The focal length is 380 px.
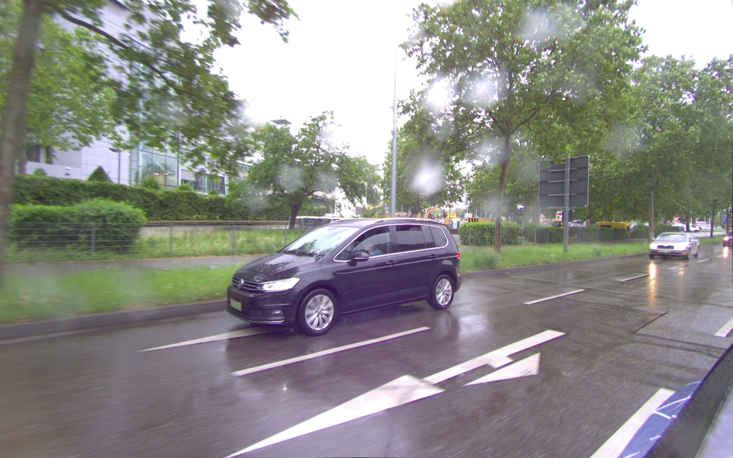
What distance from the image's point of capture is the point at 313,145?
2593cm

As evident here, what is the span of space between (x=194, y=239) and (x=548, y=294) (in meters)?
15.0

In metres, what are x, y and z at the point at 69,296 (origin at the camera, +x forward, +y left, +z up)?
(6.07, 4.68, -1.10)

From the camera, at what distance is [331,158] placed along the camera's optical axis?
2563cm

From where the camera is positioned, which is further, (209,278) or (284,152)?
(284,152)

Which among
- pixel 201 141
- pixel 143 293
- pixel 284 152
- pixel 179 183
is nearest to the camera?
pixel 143 293

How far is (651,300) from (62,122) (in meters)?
34.3

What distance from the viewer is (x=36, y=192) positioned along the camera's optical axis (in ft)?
54.7

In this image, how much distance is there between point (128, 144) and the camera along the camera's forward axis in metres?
8.34

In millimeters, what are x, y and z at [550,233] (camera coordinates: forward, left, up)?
(35779, -17846, -796)

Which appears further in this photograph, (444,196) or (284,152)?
(444,196)

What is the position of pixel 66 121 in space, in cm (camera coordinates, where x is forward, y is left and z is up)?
(2699, 2100, 704)

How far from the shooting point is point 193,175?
10809 mm

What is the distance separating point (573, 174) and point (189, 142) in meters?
19.0

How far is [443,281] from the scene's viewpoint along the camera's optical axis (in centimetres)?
725

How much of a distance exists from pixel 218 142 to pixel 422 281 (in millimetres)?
5836

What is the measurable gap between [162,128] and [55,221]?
26.4 ft

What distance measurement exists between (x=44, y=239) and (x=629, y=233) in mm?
59666

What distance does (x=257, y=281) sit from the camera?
5.53 metres

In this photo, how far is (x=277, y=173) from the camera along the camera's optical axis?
82.4 feet

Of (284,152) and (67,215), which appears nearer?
(67,215)

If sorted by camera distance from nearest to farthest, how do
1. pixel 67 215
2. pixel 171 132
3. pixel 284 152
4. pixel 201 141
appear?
pixel 171 132 < pixel 201 141 < pixel 67 215 < pixel 284 152

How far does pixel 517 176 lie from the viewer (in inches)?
1508
